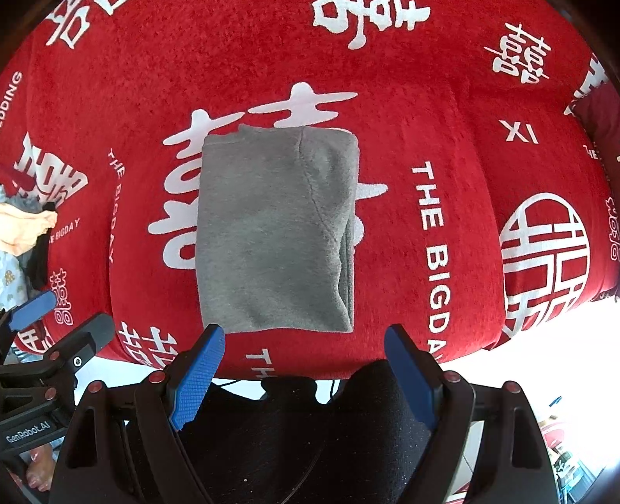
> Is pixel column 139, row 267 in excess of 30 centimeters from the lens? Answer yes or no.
yes
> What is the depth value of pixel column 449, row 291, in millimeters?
311 millimeters
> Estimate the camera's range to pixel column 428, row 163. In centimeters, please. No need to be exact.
33 centimeters
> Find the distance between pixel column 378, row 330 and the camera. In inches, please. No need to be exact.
13 inches
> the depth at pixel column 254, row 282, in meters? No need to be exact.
0.29 meters
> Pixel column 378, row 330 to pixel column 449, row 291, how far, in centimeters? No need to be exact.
12 centimeters
